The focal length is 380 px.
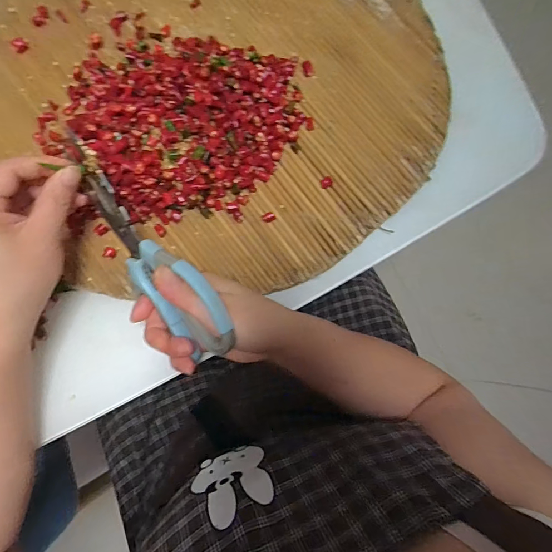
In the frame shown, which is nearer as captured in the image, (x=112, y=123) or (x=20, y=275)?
(x=20, y=275)

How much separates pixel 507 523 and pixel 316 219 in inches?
10.28

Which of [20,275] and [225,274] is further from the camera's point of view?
[225,274]

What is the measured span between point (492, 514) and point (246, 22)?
1.502 feet

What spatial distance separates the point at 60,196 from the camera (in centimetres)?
27.7

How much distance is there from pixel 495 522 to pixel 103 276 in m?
0.34

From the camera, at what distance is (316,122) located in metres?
0.37

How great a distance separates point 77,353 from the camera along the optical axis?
1.130 feet

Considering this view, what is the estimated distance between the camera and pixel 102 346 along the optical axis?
34.9 centimetres

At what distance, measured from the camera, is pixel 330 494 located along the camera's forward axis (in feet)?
0.90

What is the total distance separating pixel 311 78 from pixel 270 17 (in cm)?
7.6

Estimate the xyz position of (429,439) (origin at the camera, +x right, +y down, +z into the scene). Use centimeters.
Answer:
(12.7, 13.6, 31.5)

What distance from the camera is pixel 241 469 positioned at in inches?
12.28

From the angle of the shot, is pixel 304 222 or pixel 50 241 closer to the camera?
pixel 50 241

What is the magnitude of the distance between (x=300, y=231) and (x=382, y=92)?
0.17 meters

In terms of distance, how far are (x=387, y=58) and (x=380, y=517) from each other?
405 millimetres

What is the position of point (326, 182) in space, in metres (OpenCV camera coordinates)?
(0.048, -0.089, 0.360)

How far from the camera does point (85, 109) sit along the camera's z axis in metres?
0.36

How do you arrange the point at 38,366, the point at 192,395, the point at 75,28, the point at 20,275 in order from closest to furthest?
the point at 20,275
the point at 38,366
the point at 75,28
the point at 192,395

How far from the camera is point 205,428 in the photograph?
0.44 m

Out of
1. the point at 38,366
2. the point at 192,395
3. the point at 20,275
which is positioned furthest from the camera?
the point at 192,395

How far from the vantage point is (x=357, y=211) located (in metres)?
0.36

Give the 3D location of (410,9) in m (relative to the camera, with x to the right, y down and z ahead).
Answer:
(0.138, -0.276, 0.389)
